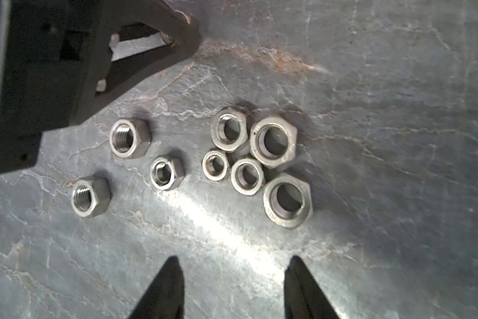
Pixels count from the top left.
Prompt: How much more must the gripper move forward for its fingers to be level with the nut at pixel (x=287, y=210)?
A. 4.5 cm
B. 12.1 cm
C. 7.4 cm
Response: A

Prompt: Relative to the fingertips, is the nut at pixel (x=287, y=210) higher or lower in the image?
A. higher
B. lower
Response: A

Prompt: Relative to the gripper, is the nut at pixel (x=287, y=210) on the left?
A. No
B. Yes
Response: A

